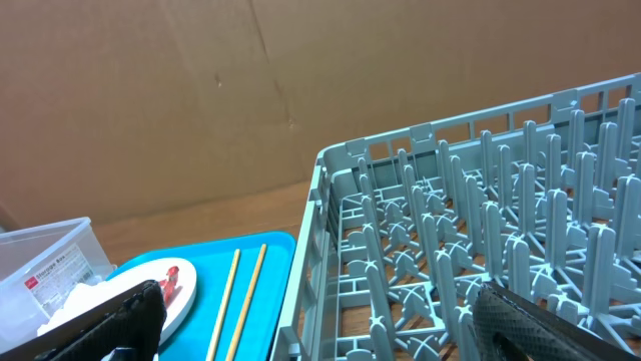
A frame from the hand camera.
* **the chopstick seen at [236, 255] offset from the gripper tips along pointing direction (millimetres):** 302
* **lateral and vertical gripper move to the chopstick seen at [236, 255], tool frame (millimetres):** left by 117, down by 218
